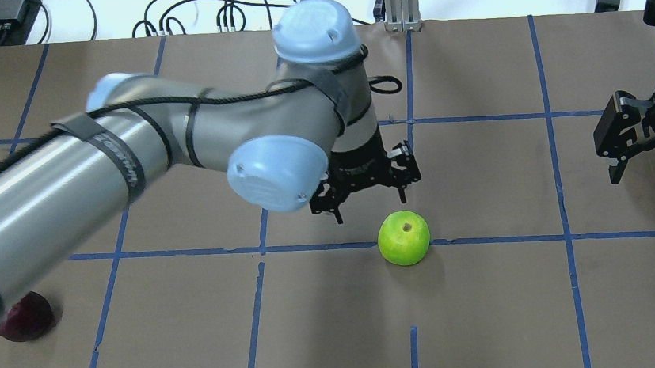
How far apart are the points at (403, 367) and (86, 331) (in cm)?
49.5
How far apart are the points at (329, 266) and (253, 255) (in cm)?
12.8
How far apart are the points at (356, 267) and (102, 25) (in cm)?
87.6
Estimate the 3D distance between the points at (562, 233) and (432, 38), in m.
0.464
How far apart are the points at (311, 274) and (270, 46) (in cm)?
49.9
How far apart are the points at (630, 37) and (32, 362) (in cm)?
115.3
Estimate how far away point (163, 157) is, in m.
0.473
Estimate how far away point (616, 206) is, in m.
0.893
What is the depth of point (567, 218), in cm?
88.6
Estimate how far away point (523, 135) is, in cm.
95.3
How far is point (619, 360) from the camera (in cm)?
79.1
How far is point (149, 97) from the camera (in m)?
0.472
